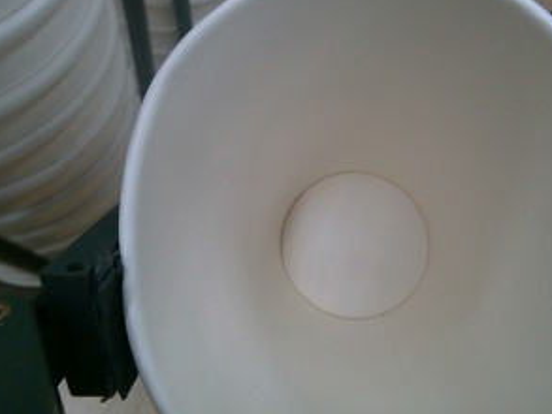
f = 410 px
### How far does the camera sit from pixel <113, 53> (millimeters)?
It's 112 millimeters away.

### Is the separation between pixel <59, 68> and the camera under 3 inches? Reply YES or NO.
NO.

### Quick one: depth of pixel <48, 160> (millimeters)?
The camera is 108 millimeters from pixel <48, 160>.

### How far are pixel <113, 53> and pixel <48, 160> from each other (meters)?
~0.033 meters

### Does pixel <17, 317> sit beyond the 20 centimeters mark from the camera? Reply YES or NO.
NO.

